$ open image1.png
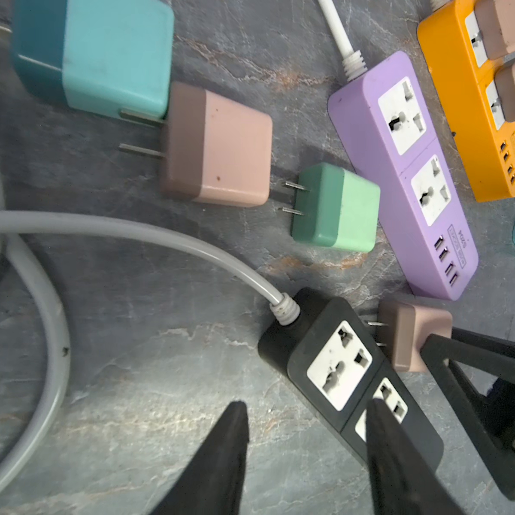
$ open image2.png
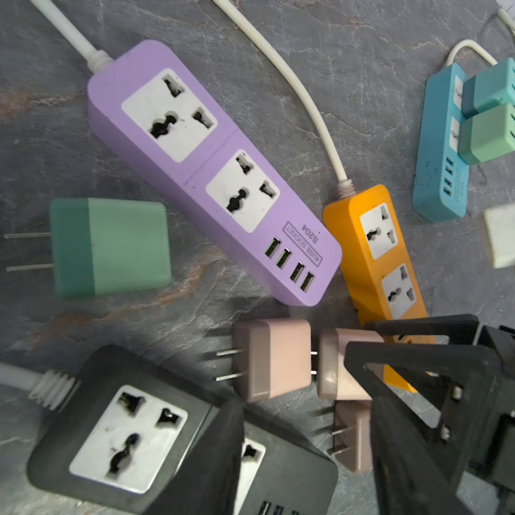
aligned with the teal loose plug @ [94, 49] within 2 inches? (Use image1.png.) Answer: no
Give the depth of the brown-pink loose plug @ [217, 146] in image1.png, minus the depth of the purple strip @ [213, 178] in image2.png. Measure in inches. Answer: -1.4 inches
